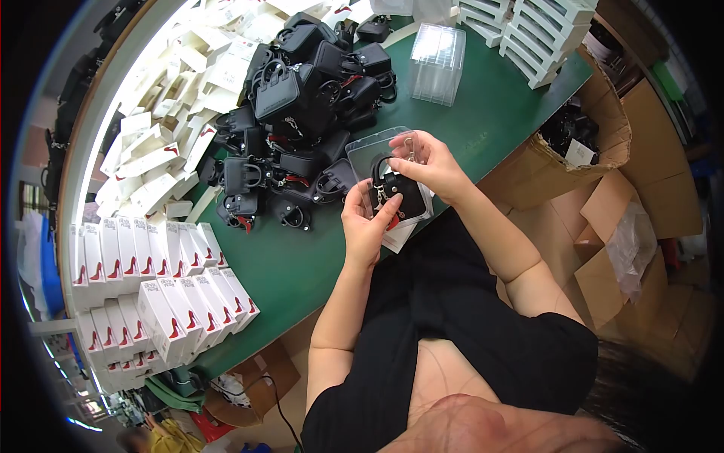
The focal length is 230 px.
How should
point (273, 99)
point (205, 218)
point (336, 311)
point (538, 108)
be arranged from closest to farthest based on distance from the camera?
point (273, 99)
point (336, 311)
point (538, 108)
point (205, 218)

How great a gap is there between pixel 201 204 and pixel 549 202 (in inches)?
60.24

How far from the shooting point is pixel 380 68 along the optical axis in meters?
0.417

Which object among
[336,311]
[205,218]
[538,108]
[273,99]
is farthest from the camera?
[205,218]

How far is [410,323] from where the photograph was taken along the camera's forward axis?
265 millimetres

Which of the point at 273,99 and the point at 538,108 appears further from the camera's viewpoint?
the point at 538,108

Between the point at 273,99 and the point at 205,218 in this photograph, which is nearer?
the point at 273,99

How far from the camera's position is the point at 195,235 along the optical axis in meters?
0.460

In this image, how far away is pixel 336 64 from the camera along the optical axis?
353 millimetres

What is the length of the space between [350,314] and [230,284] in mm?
317

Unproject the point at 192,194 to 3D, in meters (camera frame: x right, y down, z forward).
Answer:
(-0.544, -0.103, 0.553)

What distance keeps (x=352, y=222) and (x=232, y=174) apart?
0.878ft

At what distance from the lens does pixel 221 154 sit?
0.540m

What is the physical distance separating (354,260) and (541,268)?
0.298 meters

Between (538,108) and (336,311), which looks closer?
(336,311)

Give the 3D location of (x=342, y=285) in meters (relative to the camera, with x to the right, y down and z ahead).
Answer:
(-0.042, 0.086, 0.341)

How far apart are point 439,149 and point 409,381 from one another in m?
0.277

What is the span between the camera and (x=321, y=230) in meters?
0.478

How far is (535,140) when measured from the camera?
427mm

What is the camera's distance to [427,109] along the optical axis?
45.3 centimetres

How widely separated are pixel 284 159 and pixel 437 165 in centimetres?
25.8

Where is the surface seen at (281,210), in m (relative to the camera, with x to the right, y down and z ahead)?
(-0.182, -0.035, 0.450)

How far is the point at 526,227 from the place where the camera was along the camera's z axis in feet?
3.403
